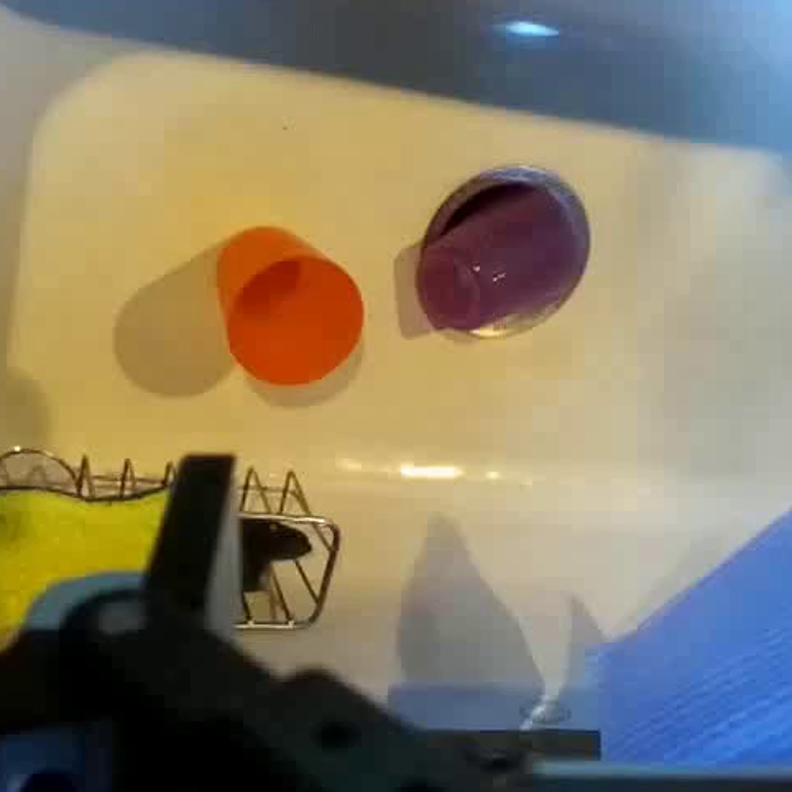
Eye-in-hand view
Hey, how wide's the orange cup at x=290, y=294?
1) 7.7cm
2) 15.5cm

1

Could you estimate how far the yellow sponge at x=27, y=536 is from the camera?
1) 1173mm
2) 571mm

2

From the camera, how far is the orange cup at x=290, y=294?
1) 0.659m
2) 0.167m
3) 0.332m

1

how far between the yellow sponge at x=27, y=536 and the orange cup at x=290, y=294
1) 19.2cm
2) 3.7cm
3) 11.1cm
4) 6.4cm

1

